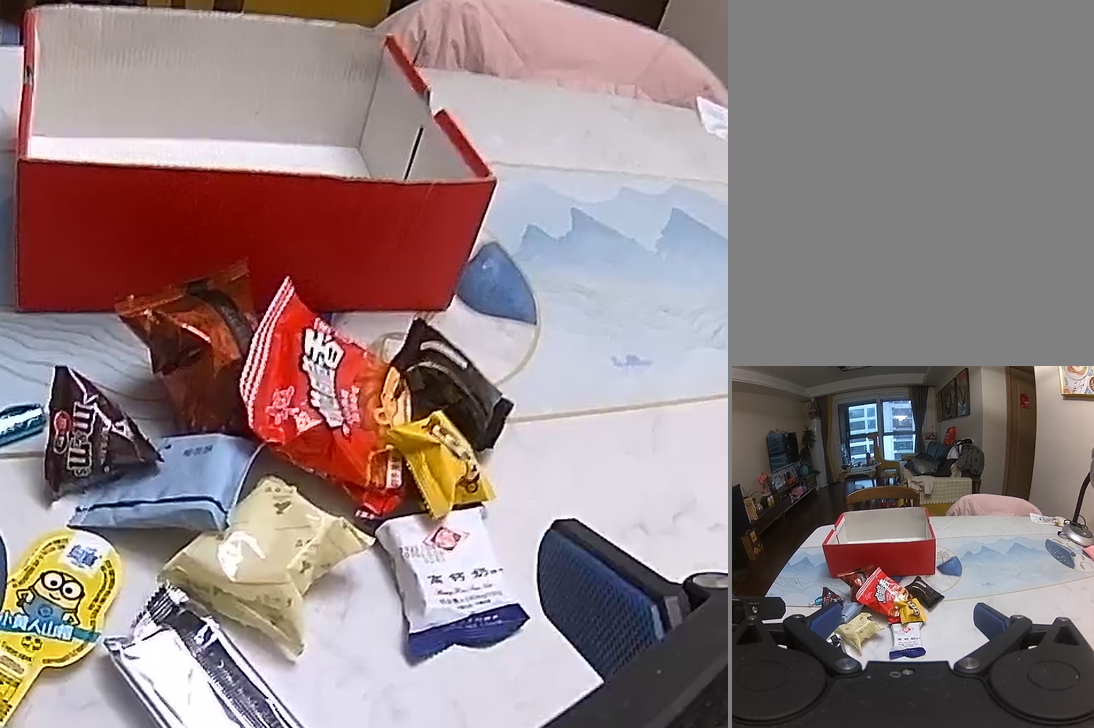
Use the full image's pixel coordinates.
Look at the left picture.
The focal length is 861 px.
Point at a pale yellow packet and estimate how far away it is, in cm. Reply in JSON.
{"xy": [266, 556], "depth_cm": 36.1}
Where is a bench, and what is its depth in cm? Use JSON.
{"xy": [683, 467], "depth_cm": 50.2}
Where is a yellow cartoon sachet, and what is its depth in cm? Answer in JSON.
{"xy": [44, 622], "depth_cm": 34.5}
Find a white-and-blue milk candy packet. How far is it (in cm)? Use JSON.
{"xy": [450, 579], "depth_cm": 39.2}
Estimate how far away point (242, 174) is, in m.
0.455
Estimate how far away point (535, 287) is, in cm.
61.9
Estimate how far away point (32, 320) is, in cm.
49.5
